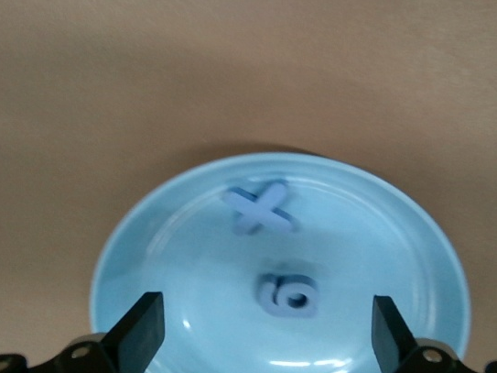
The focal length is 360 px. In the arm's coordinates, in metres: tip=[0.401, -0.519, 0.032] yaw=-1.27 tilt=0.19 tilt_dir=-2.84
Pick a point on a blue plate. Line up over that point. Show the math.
Blue plate: at (341, 229)
Spot straight below the gripper: (272, 275)
Error right in the picture ≈ 0.038 m
Error up in the picture ≈ 0.025 m
Picture right, in the arm's axes = (cos(yaw), sin(yaw)) = (cos(-1.27), sin(-1.27)) = (0.296, -0.955)
Picture up, in the arm's axes = (-sin(yaw), cos(yaw)) = (0.955, 0.296)
Move = error right × picture right + error up × picture up = 0.038 × (0.296, -0.955) + 0.025 × (0.955, 0.296) = (0.035, -0.029) m
Goal = tip + move = (0.401, -0.519) + (0.035, -0.029) = (0.436, -0.548) m
Distance to move = √(0.035² + (-0.029)²) = 0.045 m
Lined up before the move (within 0.02 m)? 0.045 ≥ 0.02, so no
